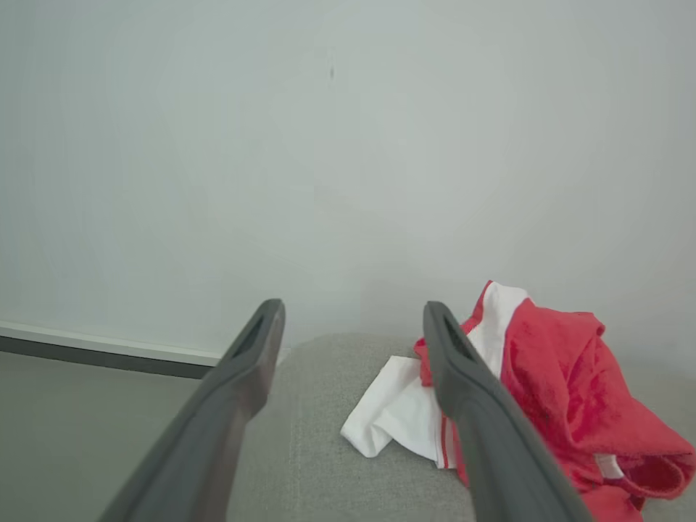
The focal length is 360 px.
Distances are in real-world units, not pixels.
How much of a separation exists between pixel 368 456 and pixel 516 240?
1.584 ft

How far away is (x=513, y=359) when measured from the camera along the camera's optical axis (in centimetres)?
24.2

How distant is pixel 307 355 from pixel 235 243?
282 mm

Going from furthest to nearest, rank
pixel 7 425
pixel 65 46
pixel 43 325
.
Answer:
pixel 43 325, pixel 7 425, pixel 65 46

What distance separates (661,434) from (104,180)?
0.68m

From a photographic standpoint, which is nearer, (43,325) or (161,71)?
(161,71)

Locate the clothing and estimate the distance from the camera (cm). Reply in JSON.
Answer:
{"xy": [562, 384], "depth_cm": 21.5}

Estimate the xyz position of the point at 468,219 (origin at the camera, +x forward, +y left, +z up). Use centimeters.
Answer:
(59.0, -19.9, 6.9)

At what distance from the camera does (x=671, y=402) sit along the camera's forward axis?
1.234 feet

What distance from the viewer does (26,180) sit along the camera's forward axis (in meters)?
0.53

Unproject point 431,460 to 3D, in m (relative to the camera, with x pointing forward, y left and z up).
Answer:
(0.253, -0.062, -0.148)

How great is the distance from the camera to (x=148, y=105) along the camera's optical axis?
50.0 cm

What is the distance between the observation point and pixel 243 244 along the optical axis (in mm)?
590

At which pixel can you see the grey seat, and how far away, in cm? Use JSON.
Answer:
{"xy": [332, 449], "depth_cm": 26.5}

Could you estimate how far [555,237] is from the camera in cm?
60.8

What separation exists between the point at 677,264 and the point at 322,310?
67.9 centimetres

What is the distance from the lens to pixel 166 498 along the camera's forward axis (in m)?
0.05

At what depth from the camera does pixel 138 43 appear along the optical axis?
46.9 cm

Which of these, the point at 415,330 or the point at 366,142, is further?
the point at 415,330
